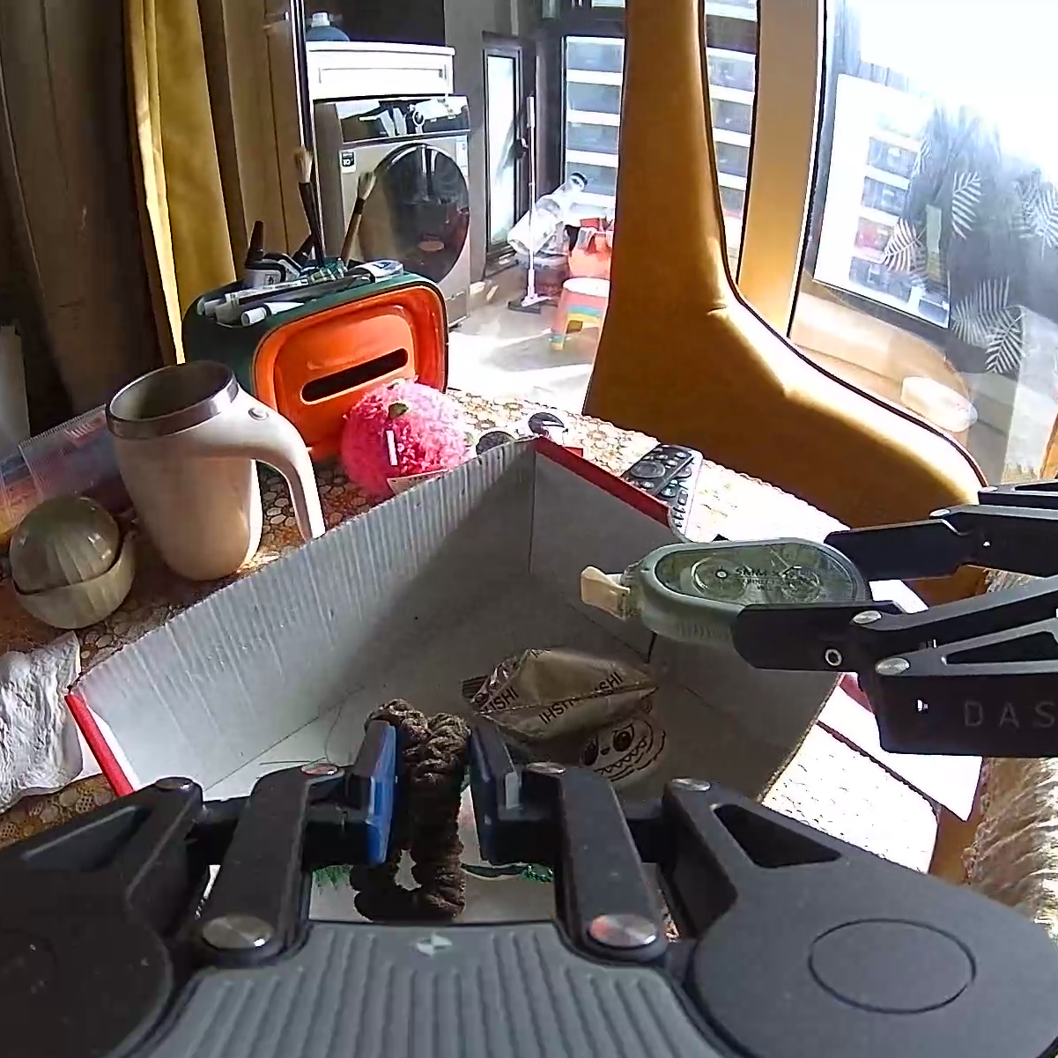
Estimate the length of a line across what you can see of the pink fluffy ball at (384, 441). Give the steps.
True size ≈ 9.6 cm
Edge pixels: (340, 461), (456, 409)
Size in the image = sqrt((456 - 340)^2 + (461 - 409)^2) = 127 px
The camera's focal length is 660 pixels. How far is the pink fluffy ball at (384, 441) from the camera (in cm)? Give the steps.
Depth = focal length * true size / size in the image = 660 * 9.6 / 127 = 49.9 cm
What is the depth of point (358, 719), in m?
0.355
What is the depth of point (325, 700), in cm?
35.4
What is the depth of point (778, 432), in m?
0.780
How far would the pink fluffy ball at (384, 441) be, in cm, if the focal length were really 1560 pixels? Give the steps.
Depth = focal length * true size / size in the image = 1560 * 9.6 / 127 = 117.9 cm
